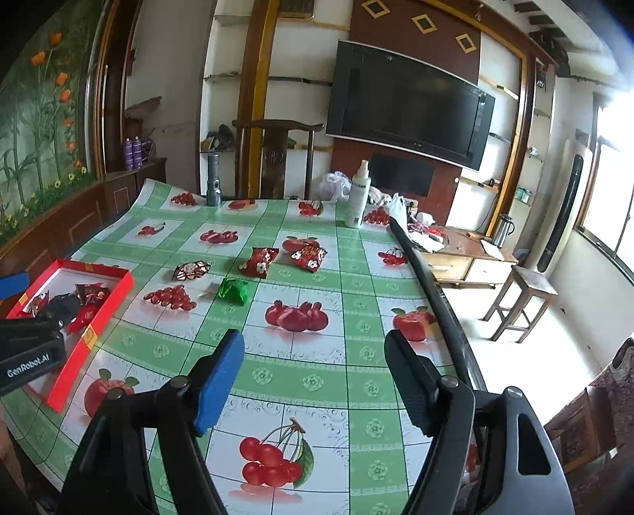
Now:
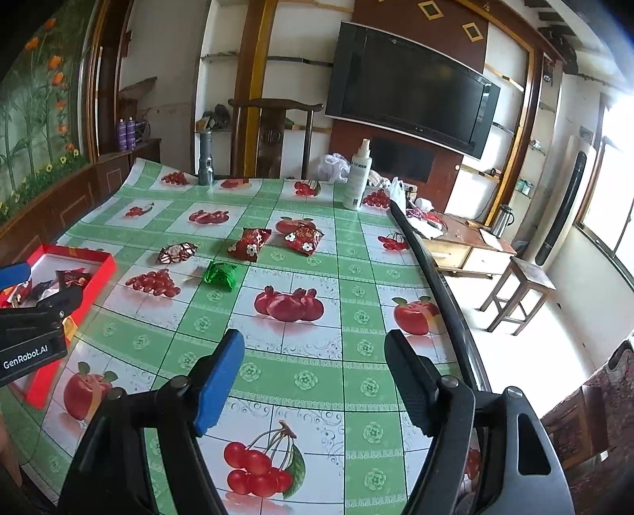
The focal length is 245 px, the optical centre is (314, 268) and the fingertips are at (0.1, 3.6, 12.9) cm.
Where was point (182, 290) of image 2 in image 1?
[198, 304]
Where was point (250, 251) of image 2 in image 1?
[260, 269]
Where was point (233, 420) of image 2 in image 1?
[247, 419]
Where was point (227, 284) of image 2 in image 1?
[239, 298]
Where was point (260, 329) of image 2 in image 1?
[270, 338]
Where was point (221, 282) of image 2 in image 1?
[234, 297]
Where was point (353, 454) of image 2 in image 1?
[357, 447]
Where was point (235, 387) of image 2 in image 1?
[249, 389]
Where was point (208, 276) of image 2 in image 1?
[222, 291]
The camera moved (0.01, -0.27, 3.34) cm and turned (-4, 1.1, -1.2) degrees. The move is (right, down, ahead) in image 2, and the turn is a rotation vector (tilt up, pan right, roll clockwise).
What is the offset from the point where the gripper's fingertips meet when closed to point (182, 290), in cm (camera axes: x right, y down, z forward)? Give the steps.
Match in image 1: (198, 304)
Lens distortion: too large to triangulate
Estimated depth ~ 29.7 cm
Right of the camera ~ -17.8 cm
Down from the camera ~ 3.0 cm
From the fingertips = (right, down, depth) - fingertips = (-17.8, 3.0, 29.7) - (0.1, 3.6, 12.9) = (-17.9, -0.6, 16.8) cm
Between the fingers? no
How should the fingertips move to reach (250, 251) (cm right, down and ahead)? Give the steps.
Match in image 1: (260, 269)
Lens distortion: small
With the camera's turn undone = (260, 269) rotated by (4, -1.1, 1.2) degrees = (255, 251)
Shift in x = 255 - 250 = 5 px, too small to triangulate
Estimated depth ~ 35.8 cm
Right of the camera = (x - centre x) * depth / focal length = (250 - 314) * 35.8 / 245 = -9.4 cm
Down from the camera = (y - centre y) * depth / focal length = (251 - 268) * 35.8 / 245 = -2.5 cm
From the fingertips = (right, down, depth) - fingertips = (-9.4, -2.5, 35.8) - (0.1, 3.6, 12.9) = (-9.5, -6.1, 22.9) cm
Between the fingers? no
